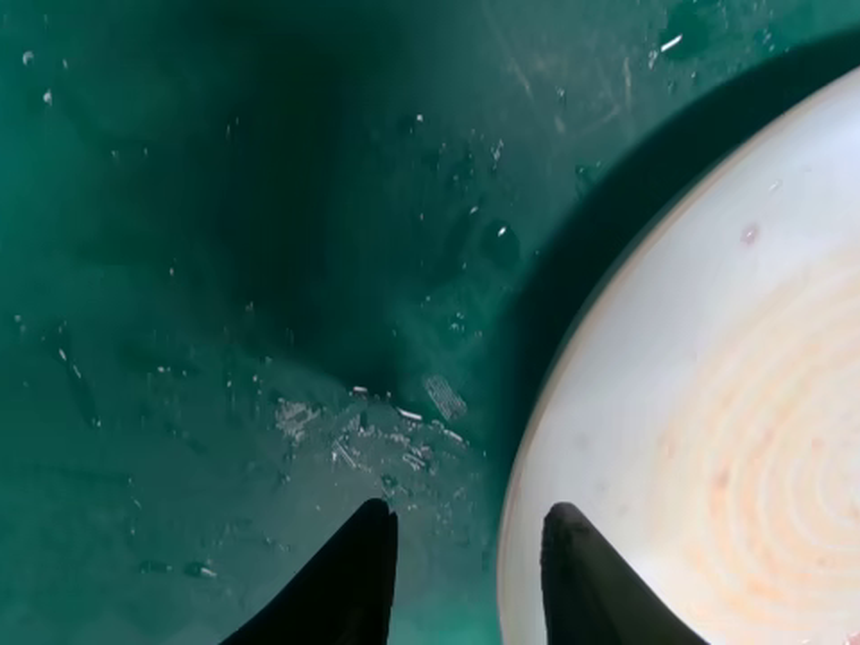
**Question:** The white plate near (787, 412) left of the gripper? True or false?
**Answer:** false

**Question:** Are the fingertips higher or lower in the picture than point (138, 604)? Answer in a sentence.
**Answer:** The fingertips are higher in the picture.

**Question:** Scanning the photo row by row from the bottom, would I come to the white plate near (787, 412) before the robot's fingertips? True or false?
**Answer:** False.

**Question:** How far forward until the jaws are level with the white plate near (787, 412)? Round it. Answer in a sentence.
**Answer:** Along the tool axis, the white plate near (787, 412) sits beyond the tool tip by 0.03 metres.

